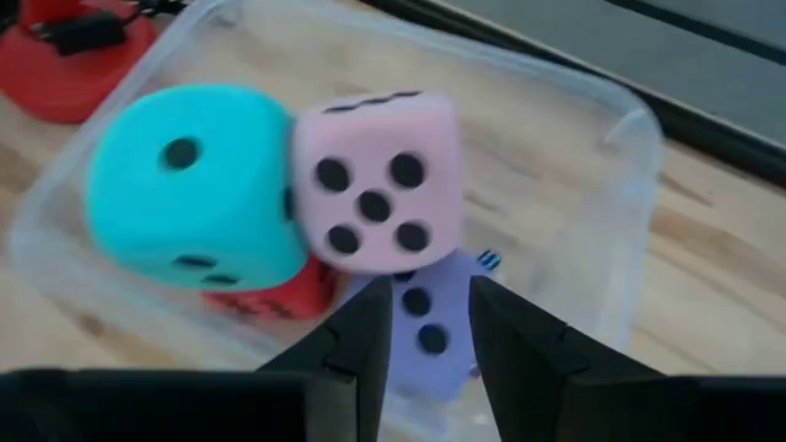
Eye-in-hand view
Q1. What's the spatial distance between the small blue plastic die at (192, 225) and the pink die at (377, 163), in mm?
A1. approximately 79 millimeters

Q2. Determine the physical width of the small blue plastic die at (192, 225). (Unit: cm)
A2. approximately 8.1 centimeters

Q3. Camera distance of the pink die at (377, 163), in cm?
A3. approximately 17.6 centimeters

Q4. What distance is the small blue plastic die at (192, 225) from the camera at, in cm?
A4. approximately 15.3 centimeters

